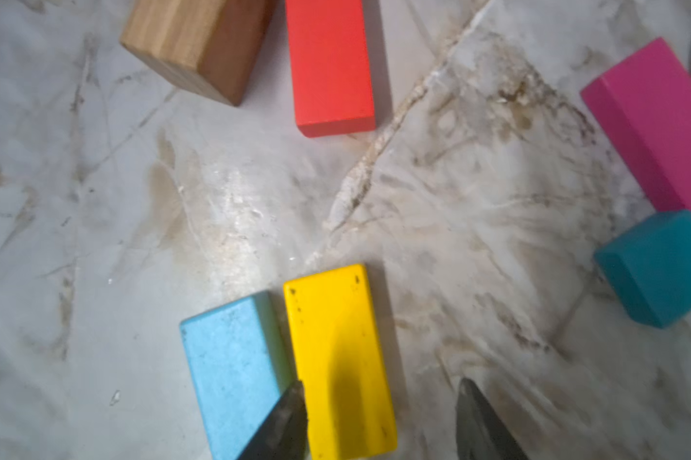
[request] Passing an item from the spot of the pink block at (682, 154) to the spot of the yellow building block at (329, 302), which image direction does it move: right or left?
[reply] left
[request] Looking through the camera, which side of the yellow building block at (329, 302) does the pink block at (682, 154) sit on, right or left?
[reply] right
